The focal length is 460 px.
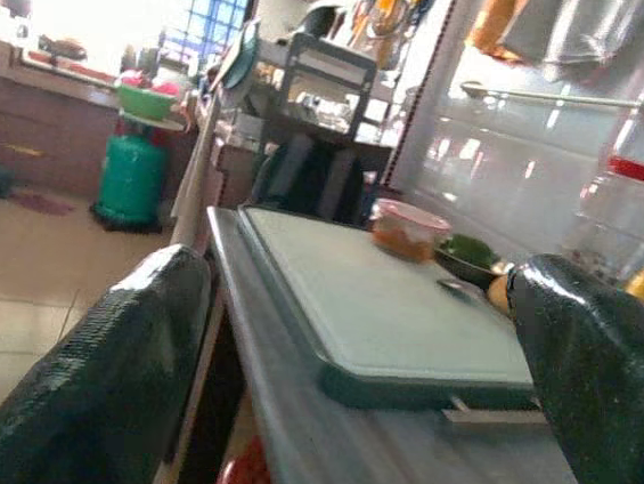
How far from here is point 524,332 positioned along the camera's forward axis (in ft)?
0.31

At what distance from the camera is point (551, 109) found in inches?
37.61

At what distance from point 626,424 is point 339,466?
0.798 ft

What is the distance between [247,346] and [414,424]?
0.463 ft

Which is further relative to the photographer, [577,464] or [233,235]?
[233,235]

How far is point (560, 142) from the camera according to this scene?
3.024 ft

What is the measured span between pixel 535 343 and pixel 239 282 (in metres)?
0.40

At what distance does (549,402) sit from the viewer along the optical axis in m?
0.08

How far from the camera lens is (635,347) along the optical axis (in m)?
0.07

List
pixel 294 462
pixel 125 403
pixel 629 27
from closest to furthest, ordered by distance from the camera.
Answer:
pixel 125 403 < pixel 294 462 < pixel 629 27

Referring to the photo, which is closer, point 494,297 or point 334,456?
point 334,456

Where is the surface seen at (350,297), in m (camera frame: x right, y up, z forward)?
(0.030, -0.057, 0.477)

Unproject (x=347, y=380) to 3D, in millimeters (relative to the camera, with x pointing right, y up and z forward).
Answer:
(19, -102, 339)

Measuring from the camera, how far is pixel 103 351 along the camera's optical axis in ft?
0.21

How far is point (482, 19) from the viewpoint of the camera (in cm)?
106.0

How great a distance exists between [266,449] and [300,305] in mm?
158

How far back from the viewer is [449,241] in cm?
79.6

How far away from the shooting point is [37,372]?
61mm

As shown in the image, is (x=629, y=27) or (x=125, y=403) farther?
(x=629, y=27)

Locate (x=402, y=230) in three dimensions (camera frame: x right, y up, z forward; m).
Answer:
(0.121, 0.018, 0.690)

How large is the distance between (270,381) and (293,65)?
1044mm

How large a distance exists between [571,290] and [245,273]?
43.8 centimetres

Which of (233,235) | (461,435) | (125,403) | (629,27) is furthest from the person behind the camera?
(629,27)
